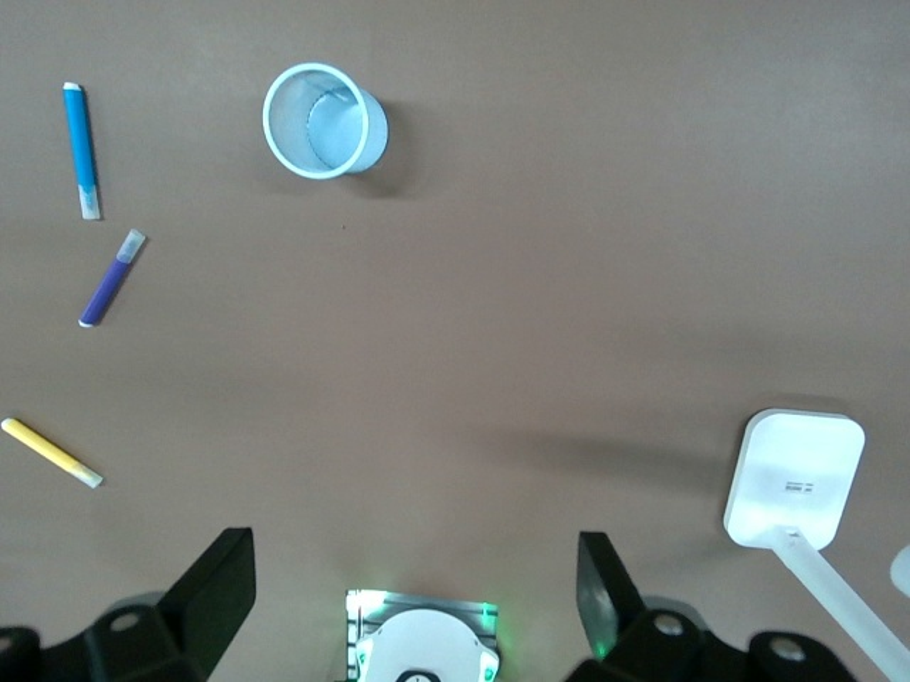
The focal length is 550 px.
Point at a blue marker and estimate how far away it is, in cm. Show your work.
Location: (74, 98)
Edge pixels: (72, 83), (93, 219)
Span in the image = √((93 − 72)² + (219 − 83)²) = 138 px
True span ≈ 13.4 cm
Distance from the camera = focal length × true span / span in the image = 550 × 13.4 / 138 = 53.4 cm
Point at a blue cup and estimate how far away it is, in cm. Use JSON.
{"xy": [323, 124], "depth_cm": 54.3}
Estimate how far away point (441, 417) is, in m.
0.631
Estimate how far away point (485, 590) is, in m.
0.696
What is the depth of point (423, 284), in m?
0.588
